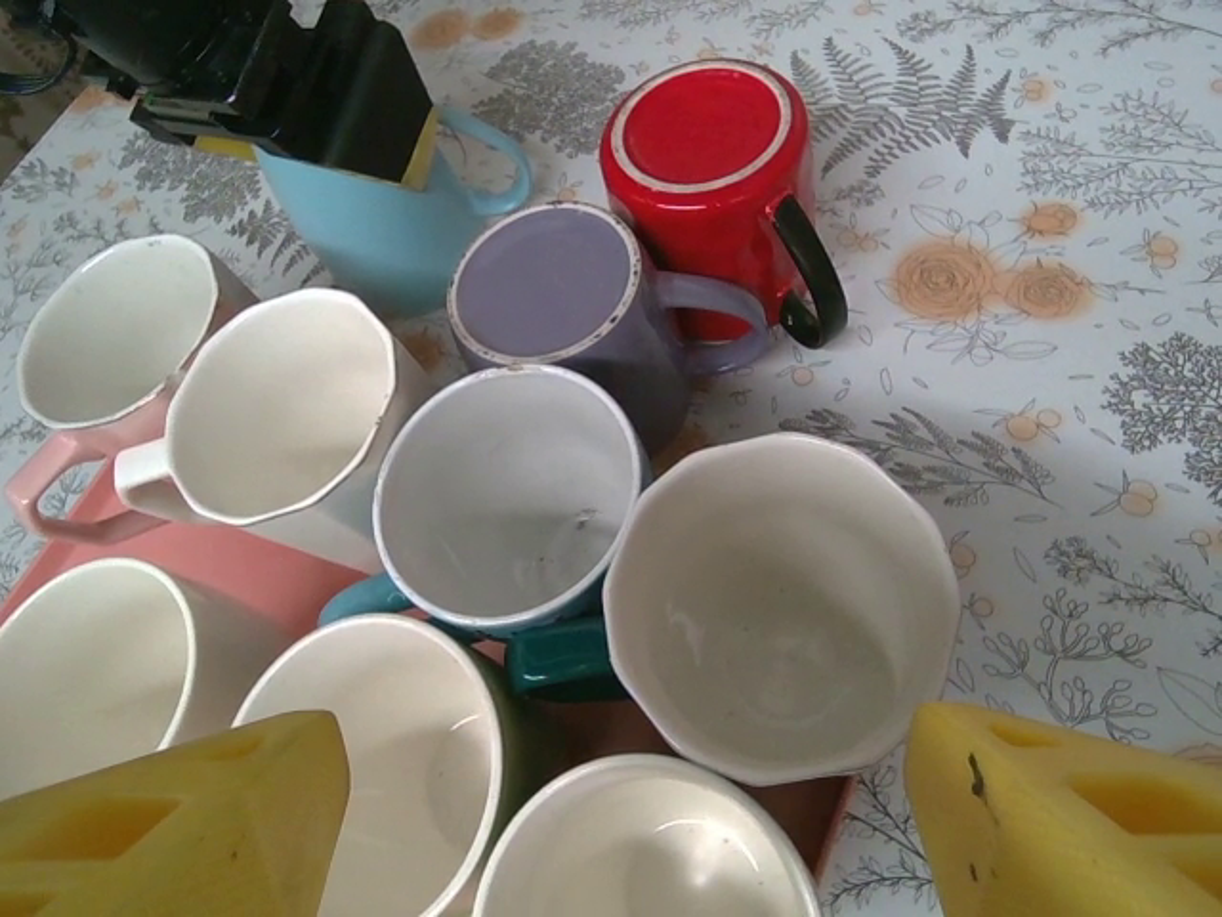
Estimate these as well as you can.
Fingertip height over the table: 0.196 m
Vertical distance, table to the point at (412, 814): 0.018 m
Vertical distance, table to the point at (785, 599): 0.026 m
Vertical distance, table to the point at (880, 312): 0.000 m
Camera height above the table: 0.293 m
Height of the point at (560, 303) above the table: 0.085 m
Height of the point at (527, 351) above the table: 0.086 m
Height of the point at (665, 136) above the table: 0.085 m
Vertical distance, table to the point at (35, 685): 0.093 m
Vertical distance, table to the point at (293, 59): 0.145 m
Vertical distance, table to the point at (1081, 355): 0.000 m
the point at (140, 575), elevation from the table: 0.100 m
